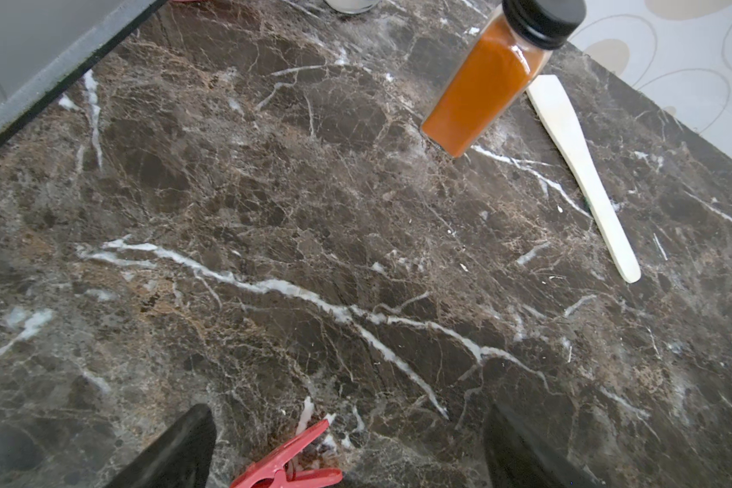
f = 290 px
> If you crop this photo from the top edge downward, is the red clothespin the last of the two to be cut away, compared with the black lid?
yes
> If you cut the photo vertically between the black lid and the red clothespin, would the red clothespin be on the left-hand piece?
yes
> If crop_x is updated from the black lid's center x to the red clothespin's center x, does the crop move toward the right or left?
left
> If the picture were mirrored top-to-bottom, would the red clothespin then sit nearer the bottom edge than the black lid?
no
